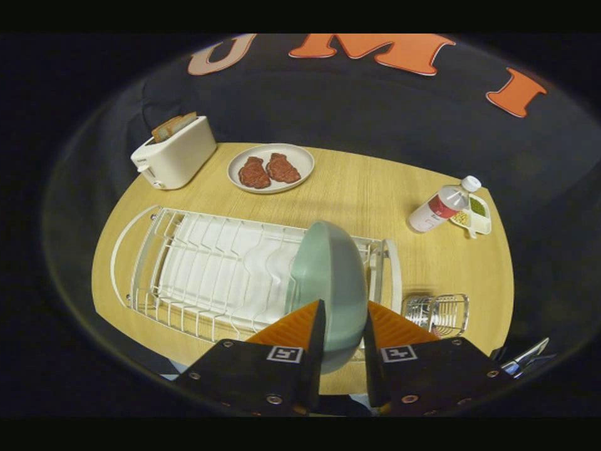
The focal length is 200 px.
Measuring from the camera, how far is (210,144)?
477mm

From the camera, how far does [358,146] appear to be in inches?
20.37

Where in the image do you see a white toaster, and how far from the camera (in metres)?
(174, 156), 0.365 metres

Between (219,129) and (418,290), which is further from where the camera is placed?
(219,129)

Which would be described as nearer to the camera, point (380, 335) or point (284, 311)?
point (380, 335)

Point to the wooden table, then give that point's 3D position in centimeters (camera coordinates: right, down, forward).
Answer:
(369,188), at (15.4, -9.9, 44.3)

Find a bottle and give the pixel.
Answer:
(441, 207)

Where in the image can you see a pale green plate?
[328, 275]

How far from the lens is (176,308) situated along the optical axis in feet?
1.04

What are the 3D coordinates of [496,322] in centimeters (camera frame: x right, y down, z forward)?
(46.2, 27.4, 26.8)

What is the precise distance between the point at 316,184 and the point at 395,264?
0.912 feet

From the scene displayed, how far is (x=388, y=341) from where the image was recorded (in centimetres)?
7.7

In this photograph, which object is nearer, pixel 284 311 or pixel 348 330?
pixel 348 330

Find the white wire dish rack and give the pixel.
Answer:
(213, 269)

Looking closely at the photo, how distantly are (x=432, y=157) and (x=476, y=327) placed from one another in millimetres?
534

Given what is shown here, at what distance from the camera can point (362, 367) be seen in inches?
10.74

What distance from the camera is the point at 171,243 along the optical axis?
37.1 cm

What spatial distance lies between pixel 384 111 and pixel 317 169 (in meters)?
0.24

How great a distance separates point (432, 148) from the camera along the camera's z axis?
44.3 centimetres

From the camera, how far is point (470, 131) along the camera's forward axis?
34.1 centimetres

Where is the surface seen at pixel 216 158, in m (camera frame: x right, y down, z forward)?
(-0.232, -0.202, 0.493)

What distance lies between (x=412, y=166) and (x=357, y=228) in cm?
28.8

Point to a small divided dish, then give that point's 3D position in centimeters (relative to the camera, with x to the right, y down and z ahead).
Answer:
[477,216], at (44.9, -3.4, 38.5)
